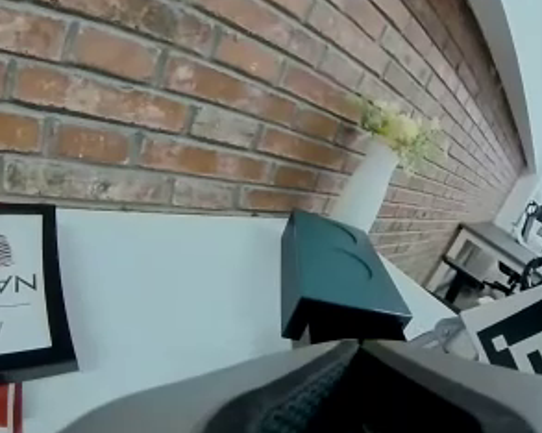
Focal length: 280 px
So how far away from us is the point at x=359, y=143 in this picture?
Answer: 24.9 in
Find out if the point at x=394, y=228 is farther than 16 in from the camera
Answer: yes
Is the point at x=531, y=89 more distant from the camera than 20 in?
Answer: yes
how far away is the point at x=298, y=258 from the camera in this shot
Answer: 14.3 in
What distance separates the point at x=444, y=108 from the camera?
Answer: 29.3 in
nearer the camera? the point at x=354, y=47 or the point at x=418, y=115
Answer: the point at x=354, y=47
